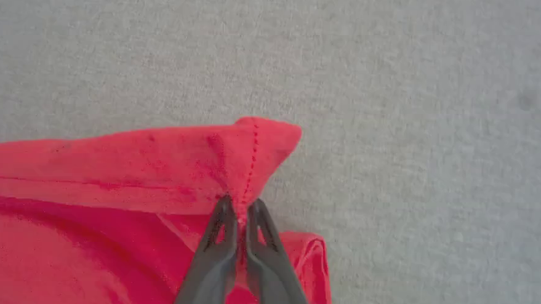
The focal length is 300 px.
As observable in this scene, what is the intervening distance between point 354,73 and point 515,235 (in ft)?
0.424

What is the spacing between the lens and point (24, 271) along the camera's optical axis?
15.5 centimetres

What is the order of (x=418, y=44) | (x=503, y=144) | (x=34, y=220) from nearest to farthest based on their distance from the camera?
1. (x=34, y=220)
2. (x=503, y=144)
3. (x=418, y=44)

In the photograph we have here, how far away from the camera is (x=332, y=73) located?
0.206m

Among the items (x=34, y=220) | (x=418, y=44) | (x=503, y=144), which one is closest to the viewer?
(x=34, y=220)

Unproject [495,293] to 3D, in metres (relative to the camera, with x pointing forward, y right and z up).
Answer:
(0.172, 0.122, -0.077)

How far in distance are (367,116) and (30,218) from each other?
0.703 ft

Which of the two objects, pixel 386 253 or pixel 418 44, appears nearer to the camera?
pixel 386 253

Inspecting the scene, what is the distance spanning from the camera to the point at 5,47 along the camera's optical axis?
21.2 cm

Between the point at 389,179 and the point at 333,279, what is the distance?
66 mm

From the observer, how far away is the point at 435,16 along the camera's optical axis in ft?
0.727

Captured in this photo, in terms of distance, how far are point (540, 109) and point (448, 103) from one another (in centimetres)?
5.4

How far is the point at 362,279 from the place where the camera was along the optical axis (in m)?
0.172

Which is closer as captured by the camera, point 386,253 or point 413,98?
point 386,253

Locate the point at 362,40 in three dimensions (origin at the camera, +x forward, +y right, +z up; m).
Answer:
(0.214, 0.060, 0.072)

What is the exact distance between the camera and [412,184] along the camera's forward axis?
0.609 ft

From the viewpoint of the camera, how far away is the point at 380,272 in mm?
173

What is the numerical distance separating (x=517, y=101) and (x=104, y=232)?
261 millimetres

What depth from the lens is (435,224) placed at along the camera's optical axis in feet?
0.591

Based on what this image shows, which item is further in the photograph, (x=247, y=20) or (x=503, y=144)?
(x=247, y=20)

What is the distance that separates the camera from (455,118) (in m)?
0.198

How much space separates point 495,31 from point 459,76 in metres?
0.044

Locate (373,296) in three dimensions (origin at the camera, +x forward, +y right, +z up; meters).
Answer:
(0.170, 0.057, -0.080)
